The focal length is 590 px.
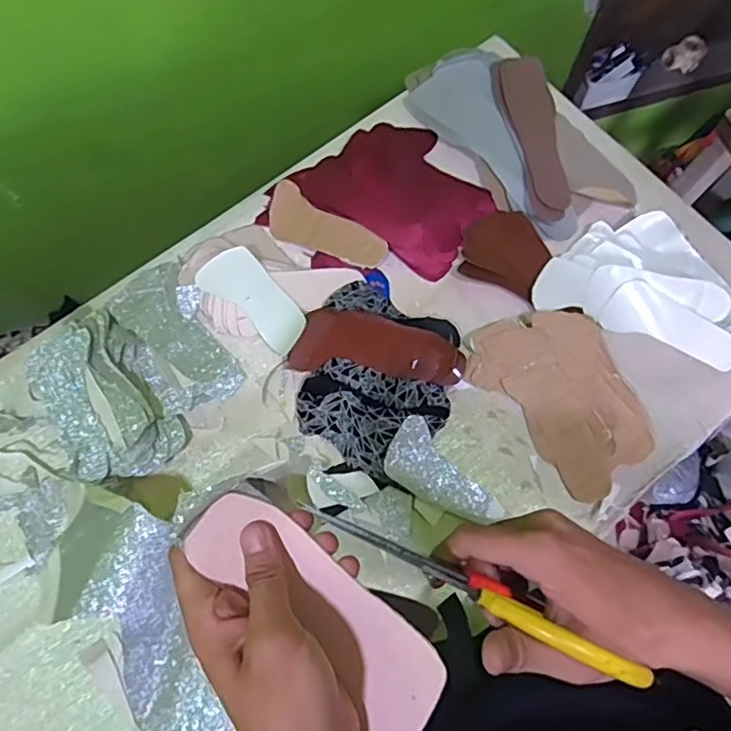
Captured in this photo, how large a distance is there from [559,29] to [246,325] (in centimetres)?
90.8

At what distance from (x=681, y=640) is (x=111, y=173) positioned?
1.141 meters

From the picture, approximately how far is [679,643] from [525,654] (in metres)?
0.088

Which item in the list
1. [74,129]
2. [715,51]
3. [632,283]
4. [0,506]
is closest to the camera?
[0,506]

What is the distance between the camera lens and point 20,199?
3.648 feet

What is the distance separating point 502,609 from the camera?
30.9 centimetres

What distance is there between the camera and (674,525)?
4.543 ft

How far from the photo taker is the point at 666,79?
1437 mm

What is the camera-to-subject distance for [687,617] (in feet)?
1.056

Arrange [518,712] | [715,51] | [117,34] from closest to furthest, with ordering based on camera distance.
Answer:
1. [518,712]
2. [117,34]
3. [715,51]

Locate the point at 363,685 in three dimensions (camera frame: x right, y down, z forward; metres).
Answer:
(-0.001, 0.173, 0.317)

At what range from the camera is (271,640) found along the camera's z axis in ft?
0.896

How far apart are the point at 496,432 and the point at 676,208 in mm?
404

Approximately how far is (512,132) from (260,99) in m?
0.486

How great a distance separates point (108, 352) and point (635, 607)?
0.601 meters

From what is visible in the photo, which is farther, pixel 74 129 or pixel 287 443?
pixel 74 129

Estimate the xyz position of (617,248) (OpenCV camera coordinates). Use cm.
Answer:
(31.4, -14.6, 73.3)

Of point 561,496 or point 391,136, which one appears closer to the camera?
point 561,496

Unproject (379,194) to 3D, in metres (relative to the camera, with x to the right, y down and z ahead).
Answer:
(0.018, -0.220, 0.757)

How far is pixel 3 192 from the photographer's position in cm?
109.1

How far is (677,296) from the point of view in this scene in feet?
2.363

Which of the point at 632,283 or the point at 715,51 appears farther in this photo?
the point at 715,51

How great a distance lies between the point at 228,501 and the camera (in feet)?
1.009
